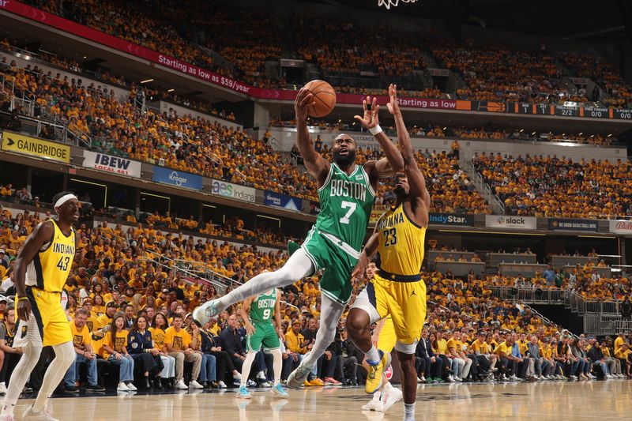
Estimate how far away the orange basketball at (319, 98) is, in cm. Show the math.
Edges: (320, 79), (320, 117)
Real size ~ 35.1 cm
Size in pixels = 117 - 79 = 38 px
Focal length ~ 700 px
Distance = focal length * real size / size in pixels = 700 * 35.1 / 38 = 646.6 cm
